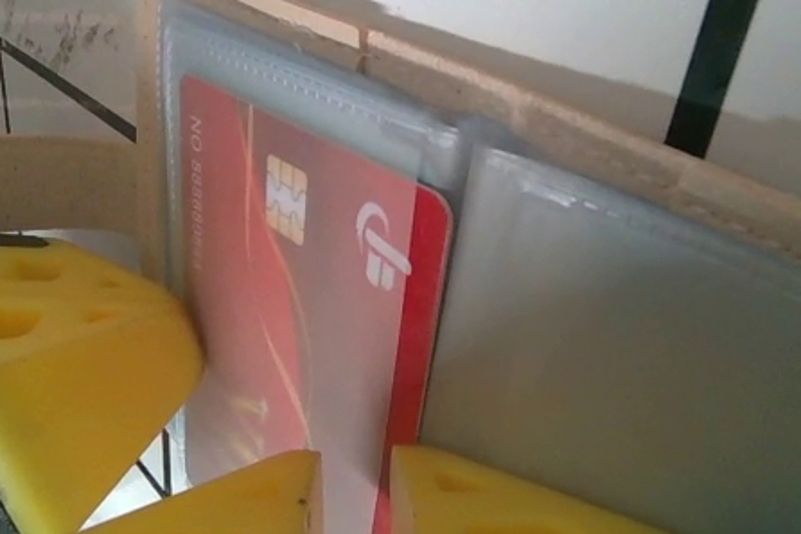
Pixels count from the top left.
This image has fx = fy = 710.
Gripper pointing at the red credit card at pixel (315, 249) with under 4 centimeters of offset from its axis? Yes
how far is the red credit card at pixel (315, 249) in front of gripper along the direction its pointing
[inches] 0.7 inches
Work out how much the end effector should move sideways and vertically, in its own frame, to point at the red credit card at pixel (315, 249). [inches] 0.2 inches to the left / 1.0 inches up
